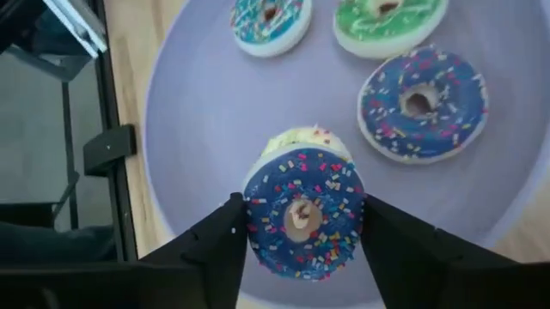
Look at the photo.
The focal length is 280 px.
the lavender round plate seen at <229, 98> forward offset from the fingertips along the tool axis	7.5 centimetres
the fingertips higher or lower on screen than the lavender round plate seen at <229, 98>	lower
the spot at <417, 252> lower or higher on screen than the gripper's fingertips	lower
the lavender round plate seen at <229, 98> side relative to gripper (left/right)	left
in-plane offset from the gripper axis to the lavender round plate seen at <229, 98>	left: 3.8 centimetres, up: 2.9 centimetres
